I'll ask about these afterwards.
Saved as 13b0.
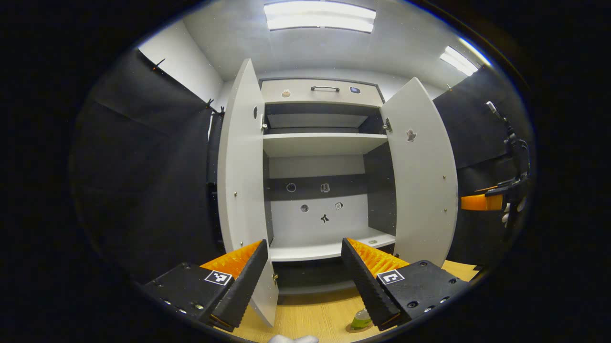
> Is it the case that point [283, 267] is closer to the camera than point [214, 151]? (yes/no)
yes
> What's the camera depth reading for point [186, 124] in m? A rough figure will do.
~0.74 metres
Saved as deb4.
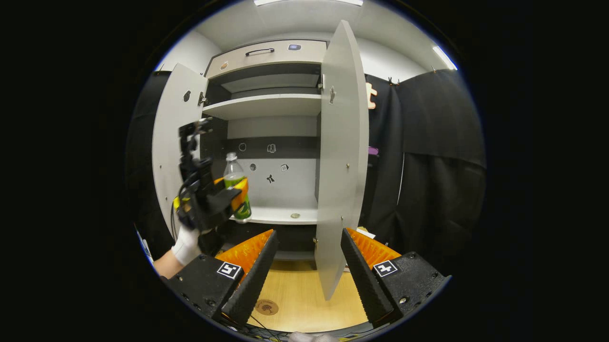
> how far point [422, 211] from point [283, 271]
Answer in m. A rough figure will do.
~1.11 metres
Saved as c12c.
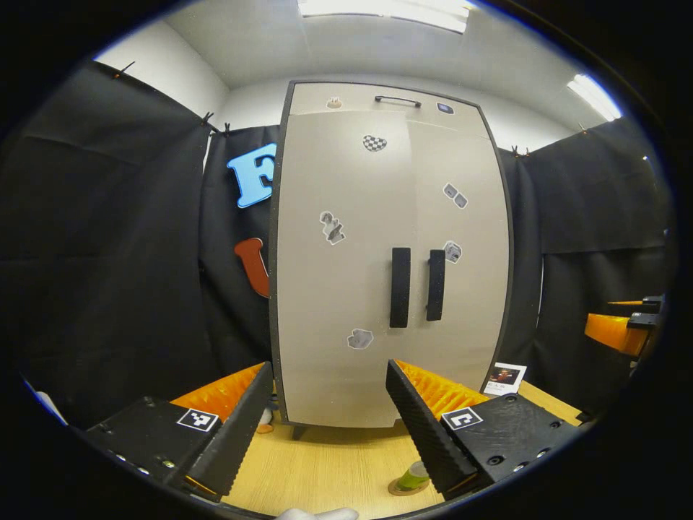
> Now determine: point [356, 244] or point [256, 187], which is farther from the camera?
point [256, 187]
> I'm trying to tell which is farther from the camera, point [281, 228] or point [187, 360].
point [187, 360]
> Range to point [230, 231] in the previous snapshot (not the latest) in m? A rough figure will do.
~0.58 metres
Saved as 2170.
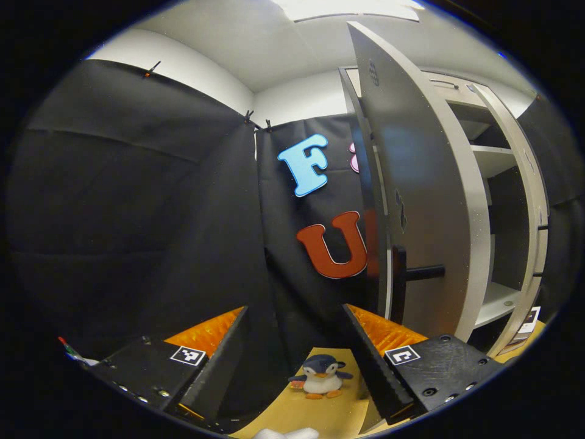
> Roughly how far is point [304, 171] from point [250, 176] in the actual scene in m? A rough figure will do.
~0.30 metres
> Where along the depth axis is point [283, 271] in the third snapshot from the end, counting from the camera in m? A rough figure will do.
~0.53 metres
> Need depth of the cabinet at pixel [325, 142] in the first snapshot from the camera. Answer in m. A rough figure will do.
~0.58 metres
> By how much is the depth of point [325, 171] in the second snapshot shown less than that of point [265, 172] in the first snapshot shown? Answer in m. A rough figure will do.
0.23 metres
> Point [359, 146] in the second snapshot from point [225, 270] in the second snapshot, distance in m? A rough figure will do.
~0.21 metres
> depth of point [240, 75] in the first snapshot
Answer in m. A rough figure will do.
~0.25 metres
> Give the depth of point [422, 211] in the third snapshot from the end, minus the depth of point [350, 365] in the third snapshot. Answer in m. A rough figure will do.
0.38 metres
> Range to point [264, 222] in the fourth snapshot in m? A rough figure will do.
~1.09 metres
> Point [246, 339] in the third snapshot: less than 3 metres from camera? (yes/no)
yes
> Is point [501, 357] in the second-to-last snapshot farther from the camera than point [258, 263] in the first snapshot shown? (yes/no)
yes
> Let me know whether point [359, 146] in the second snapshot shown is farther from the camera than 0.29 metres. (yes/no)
no
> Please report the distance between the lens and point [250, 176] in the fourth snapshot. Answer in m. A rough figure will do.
~1.01 metres
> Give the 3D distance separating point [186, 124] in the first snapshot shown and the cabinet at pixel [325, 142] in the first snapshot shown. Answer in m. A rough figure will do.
~0.93 metres
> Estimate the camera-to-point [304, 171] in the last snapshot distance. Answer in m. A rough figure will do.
~1.07 metres
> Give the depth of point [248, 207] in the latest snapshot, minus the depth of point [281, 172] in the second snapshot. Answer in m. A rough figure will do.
0.32 metres
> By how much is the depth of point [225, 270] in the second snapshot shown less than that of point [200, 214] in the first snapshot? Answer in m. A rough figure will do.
0.80 metres
